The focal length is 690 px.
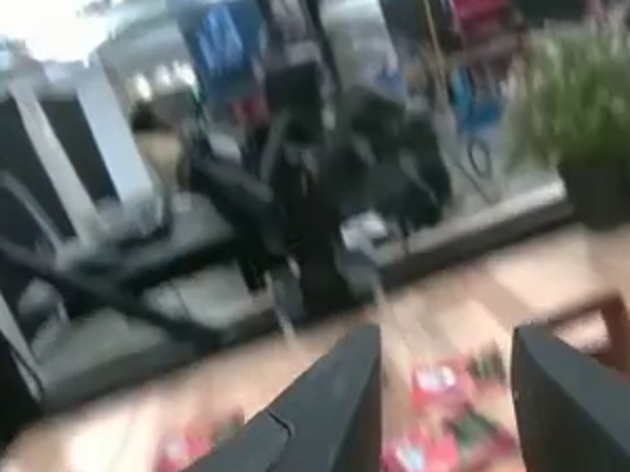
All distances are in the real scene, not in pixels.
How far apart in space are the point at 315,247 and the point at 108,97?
2470mm

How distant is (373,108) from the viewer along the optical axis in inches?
24.60

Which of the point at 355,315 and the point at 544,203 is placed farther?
the point at 544,203

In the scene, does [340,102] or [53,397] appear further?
[53,397]

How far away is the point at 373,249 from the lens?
2.816ft

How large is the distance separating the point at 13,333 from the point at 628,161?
689 mm

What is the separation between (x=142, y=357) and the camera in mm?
807

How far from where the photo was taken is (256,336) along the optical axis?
77.8cm

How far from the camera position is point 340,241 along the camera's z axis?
793 millimetres

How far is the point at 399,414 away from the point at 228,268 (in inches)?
27.07

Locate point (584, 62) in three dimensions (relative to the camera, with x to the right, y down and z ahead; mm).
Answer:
(265, -171, 648)

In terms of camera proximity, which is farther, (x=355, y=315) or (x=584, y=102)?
(x=355, y=315)

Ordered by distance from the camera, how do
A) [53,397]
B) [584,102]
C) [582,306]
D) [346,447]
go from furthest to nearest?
[53,397] → [584,102] → [582,306] → [346,447]

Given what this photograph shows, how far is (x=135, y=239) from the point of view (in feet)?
4.18

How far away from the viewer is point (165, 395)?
2.369ft

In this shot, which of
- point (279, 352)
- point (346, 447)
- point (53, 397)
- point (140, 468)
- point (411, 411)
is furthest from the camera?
point (53, 397)

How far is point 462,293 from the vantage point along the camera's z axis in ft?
2.28

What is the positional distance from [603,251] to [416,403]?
0.28 metres

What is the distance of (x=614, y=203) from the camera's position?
0.70m

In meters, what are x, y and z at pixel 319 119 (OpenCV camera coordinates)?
(0.006, -0.113, 0.667)

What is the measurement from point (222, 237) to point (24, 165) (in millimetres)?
2105

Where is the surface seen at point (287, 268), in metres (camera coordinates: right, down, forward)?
(-0.030, 0.038, 0.812)

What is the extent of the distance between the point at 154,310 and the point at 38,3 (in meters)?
2.60
